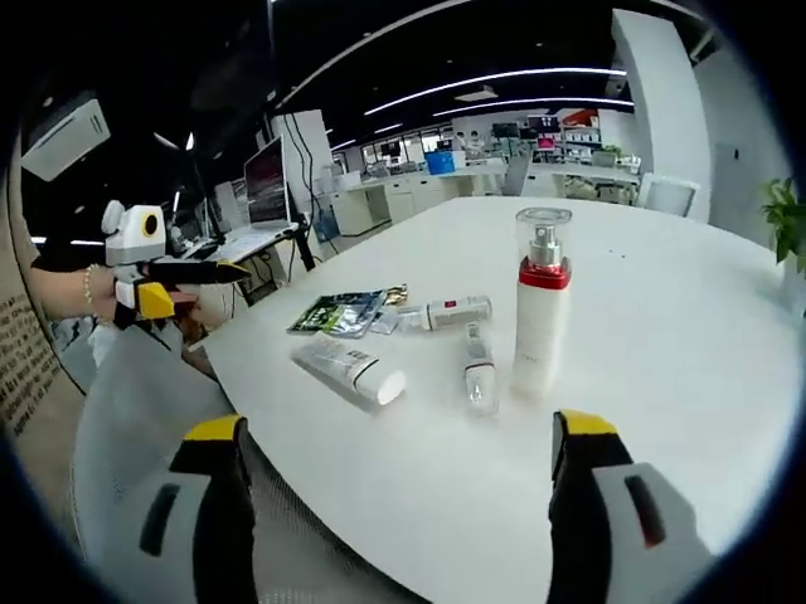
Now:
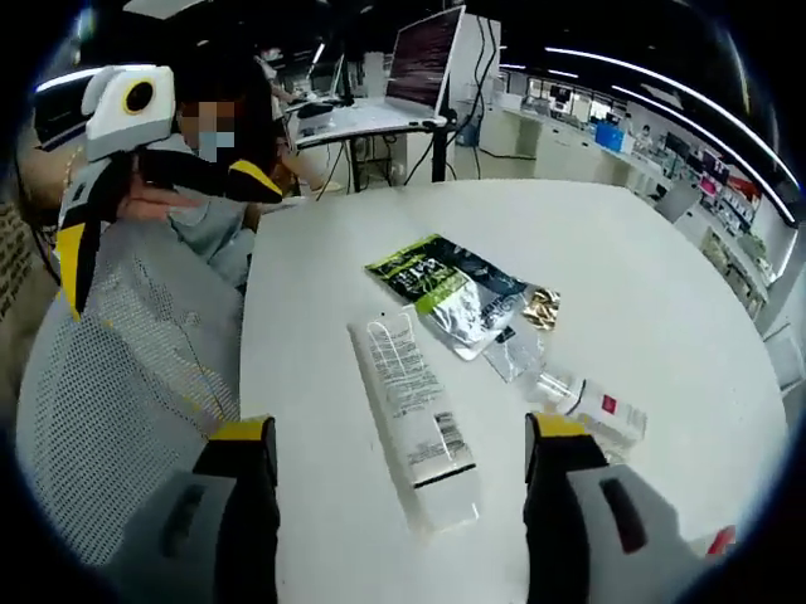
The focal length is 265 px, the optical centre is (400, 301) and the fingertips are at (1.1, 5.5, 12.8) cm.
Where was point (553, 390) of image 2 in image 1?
[411, 318]
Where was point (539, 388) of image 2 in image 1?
[404, 323]
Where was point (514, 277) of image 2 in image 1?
[372, 291]
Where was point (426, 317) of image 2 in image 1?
[330, 332]
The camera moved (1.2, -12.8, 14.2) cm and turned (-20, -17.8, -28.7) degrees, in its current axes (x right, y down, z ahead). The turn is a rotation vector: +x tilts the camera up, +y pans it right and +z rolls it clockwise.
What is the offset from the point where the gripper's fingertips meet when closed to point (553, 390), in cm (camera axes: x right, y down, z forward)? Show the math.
Match in image 1: (411, 318)
Lens distortion: too large to triangulate
Depth by eye ~ 17.2 cm
Right of the camera ~ 11.9 cm
Down from the camera ~ 6.9 cm
From the fingertips = (right, down, depth) - fingertips = (11.9, 6.9, 17.2) - (1.1, 5.5, 12.8) = (10.8, 1.4, 4.4) cm
Between the fingers? no
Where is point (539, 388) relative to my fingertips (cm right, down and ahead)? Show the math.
Match in image 1: (404, 323)
Lens distortion: too large to triangulate
Depth by eye ~ 18.1 cm
Right of the camera ~ 11.1 cm
Down from the camera ~ 6.9 cm
From the fingertips = (right, down, depth) - fingertips = (11.1, 6.9, 18.1) - (1.1, 5.5, 12.8) = (10.0, 1.4, 5.3) cm
Between the fingers? no
